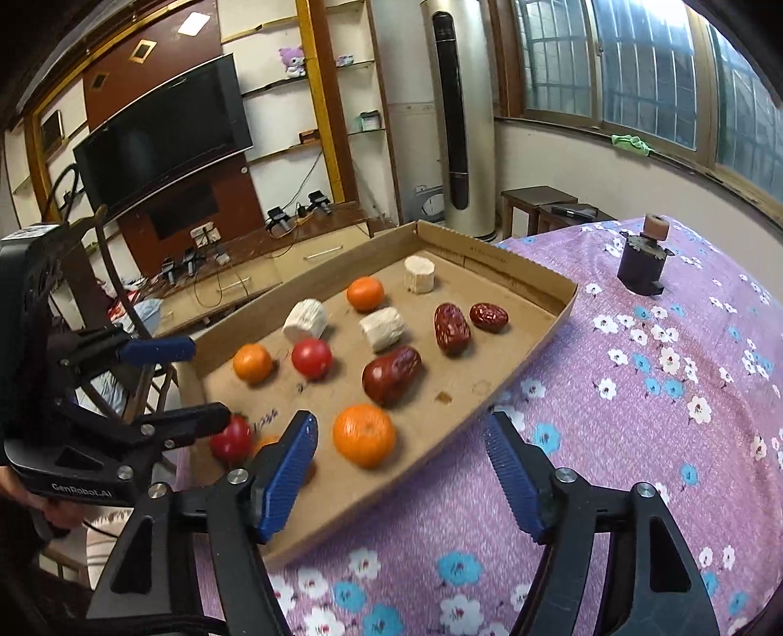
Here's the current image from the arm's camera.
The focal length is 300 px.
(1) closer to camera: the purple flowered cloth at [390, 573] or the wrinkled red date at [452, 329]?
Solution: the purple flowered cloth
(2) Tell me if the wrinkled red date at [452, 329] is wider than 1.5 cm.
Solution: yes
